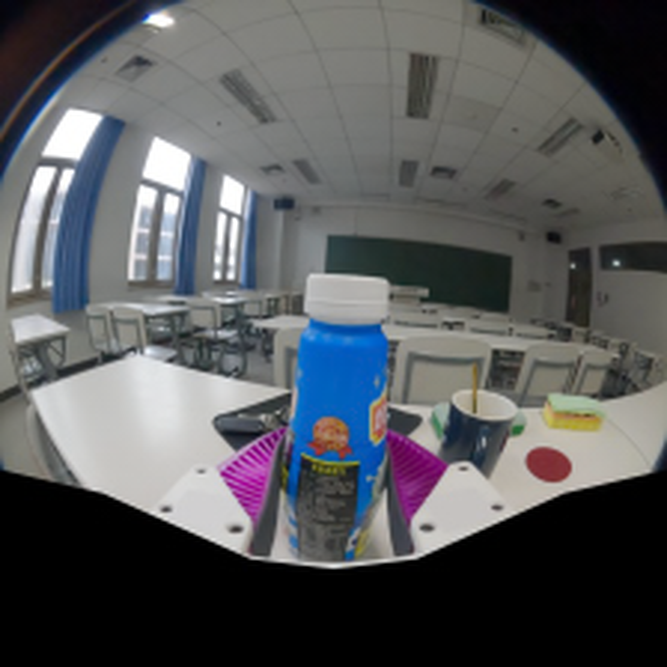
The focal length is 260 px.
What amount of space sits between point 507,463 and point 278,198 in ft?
21.146

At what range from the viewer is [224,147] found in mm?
2955

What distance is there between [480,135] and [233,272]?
207.32 inches

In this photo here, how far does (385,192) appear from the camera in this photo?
4.919 meters

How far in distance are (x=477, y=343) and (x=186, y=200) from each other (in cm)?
424.5

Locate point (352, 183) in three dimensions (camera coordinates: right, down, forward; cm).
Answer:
(37.8, -296.4, 457.2)

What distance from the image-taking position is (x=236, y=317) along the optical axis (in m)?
2.438

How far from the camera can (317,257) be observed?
608.0cm

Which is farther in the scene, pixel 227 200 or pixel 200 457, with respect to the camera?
pixel 227 200

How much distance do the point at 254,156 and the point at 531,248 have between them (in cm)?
684.4

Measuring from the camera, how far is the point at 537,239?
5092 mm

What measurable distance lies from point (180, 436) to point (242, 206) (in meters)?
5.897

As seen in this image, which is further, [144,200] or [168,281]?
[168,281]

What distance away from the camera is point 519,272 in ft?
17.421

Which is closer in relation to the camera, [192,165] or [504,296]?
[192,165]

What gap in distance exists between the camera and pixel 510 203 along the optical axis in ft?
13.308

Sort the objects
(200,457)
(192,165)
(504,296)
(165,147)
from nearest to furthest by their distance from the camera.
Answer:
(200,457), (165,147), (192,165), (504,296)

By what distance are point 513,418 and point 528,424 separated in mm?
241

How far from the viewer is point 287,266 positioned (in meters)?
6.191

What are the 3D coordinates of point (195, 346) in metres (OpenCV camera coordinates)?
(-1.365, 0.142, 2.310)

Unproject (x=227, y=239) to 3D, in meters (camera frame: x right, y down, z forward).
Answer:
(-2.181, -1.909, 4.822)

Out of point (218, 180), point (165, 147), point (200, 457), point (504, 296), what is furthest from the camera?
point (504, 296)

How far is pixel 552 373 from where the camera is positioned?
0.937 meters
